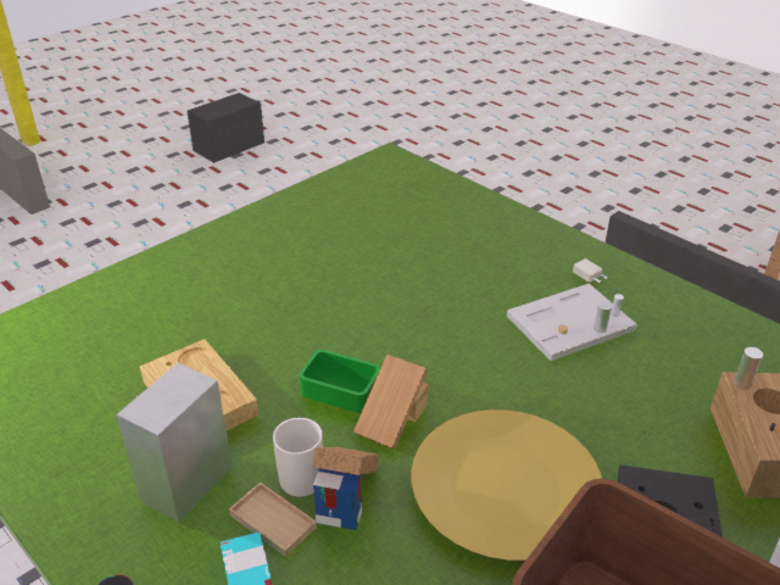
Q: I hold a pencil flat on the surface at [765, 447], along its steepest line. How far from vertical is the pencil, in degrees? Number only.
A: 90
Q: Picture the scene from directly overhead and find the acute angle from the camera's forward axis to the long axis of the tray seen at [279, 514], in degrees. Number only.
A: 52
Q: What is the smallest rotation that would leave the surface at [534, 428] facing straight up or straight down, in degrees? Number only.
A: 22
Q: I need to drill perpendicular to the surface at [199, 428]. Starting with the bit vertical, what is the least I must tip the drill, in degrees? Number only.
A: 90
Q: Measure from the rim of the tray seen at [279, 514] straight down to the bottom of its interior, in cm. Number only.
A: 1.1
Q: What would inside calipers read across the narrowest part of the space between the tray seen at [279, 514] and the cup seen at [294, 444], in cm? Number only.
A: 1.6
